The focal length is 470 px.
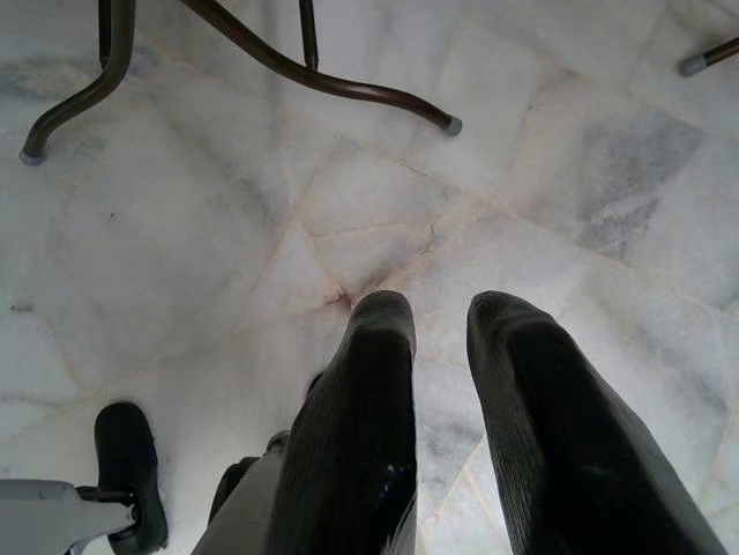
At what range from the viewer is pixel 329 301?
0.670 metres

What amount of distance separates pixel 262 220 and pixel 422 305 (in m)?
0.265

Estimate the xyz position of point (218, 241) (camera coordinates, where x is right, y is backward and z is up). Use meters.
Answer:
(-0.228, -0.685, 0.050)

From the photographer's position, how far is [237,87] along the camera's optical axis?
0.723 metres

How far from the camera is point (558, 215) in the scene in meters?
0.695

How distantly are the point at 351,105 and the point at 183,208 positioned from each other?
11.78 inches

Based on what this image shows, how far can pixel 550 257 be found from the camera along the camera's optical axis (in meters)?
0.684

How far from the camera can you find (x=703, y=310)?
26.68 inches

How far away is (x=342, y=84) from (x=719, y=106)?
606mm

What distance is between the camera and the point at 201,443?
25.21 inches

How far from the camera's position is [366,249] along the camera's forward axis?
682 mm

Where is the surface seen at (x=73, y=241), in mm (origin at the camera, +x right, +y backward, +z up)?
(-447, -688, 51)

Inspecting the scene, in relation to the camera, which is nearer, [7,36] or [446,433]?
[446,433]

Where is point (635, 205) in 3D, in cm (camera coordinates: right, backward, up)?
(39.3, -70.0, 10.5)

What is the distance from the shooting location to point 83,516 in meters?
0.474

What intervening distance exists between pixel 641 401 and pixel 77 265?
836mm

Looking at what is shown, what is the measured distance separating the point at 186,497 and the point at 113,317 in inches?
10.71

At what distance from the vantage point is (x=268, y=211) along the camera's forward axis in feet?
2.268

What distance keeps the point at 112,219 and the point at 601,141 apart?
29.60 inches

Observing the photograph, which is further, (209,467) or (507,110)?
(507,110)
